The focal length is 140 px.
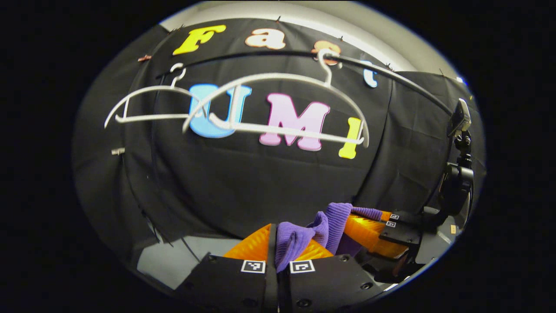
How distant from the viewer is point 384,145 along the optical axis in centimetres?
82.1

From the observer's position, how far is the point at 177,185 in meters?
0.677

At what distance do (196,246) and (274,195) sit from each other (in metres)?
0.850

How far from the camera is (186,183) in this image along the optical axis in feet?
2.248

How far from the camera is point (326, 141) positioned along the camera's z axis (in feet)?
2.459

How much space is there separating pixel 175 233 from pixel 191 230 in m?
0.193

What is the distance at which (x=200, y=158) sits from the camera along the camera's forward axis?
658 mm

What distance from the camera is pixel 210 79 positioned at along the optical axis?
54.4 centimetres

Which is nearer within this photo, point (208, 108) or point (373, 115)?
point (208, 108)

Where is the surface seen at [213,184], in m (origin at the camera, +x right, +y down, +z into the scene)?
(-0.358, 0.170, 0.717)

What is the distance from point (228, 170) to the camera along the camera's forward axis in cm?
70.7

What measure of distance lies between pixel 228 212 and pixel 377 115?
1.282 m

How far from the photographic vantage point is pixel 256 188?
2.513ft

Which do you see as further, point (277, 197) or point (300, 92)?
point (277, 197)

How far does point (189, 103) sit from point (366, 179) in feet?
4.334

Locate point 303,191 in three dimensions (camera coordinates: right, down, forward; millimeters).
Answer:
(166, 232, 828)

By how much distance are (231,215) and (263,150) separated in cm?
53.5

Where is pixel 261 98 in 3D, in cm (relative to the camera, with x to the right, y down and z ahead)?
(-7.9, -34.3, 63.0)

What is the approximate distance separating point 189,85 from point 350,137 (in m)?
1.013

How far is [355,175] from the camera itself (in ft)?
2.921

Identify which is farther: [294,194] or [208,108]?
[294,194]
